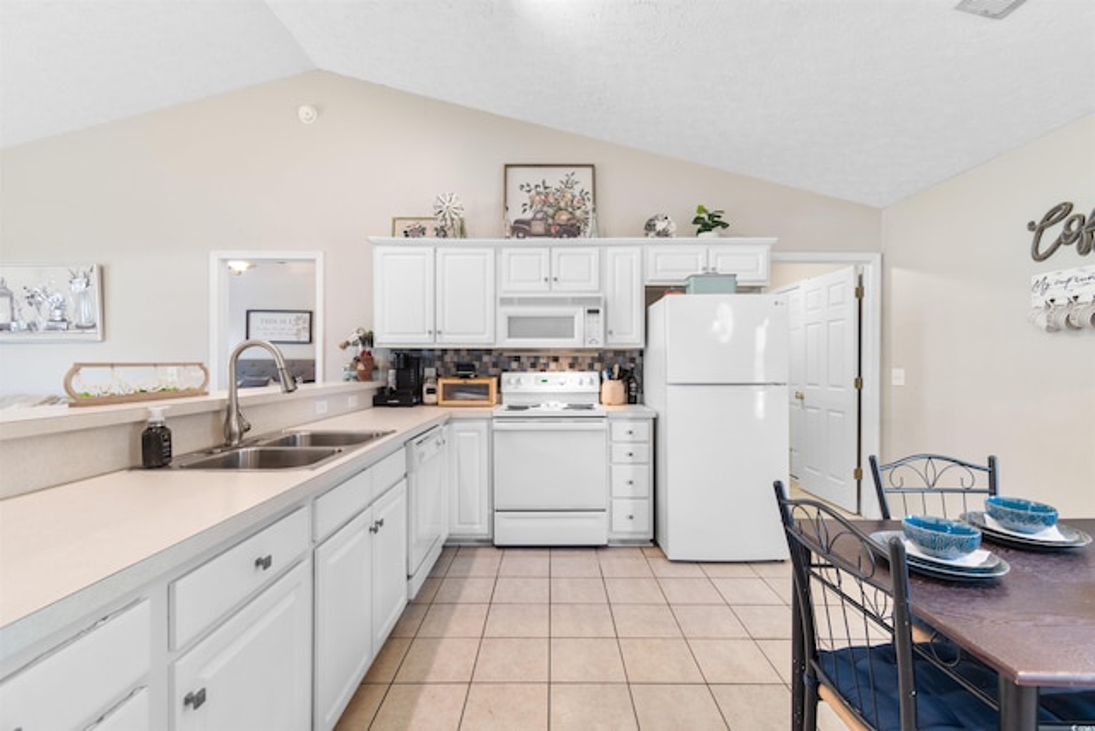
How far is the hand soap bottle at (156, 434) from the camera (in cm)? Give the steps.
Opposite edges: (156, 406), (156, 469)
Real span ≈ 19.5 cm
Apparent span = 469 - 406 = 63 px
Focal length ≈ 460 px
Distance = focal length · real span / apparent span = 460 · 19.5 / 63 = 142.4 cm
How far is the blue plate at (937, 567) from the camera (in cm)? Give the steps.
Opposite edges: (869, 537), (1010, 567)
Real span ≈ 30.6 cm
Apparent span = √((1010 - 869)² + (567 - 537)²) = 144 px
Distance = focal length · real span / apparent span = 460 · 30.6 / 144 = 97.8 cm
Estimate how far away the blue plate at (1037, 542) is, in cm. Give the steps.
Opposite edges: (961, 520), (1092, 540)
Real span ≈ 33.3 cm
Apparent span = √((1092 - 961)² + (540 - 520)²) = 133 px
Distance = focal length · real span / apparent span = 460 · 33.3 / 133 = 115.2 cm
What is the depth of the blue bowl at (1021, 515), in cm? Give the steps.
Opposite edges: (985, 510), (1058, 520)
Real span ≈ 18.9 cm
Apparent span = √((1058 - 985)² + (520 - 510)²) = 74 px
Distance = focal length · real span / apparent span = 460 · 18.9 / 74 = 117.5 cm
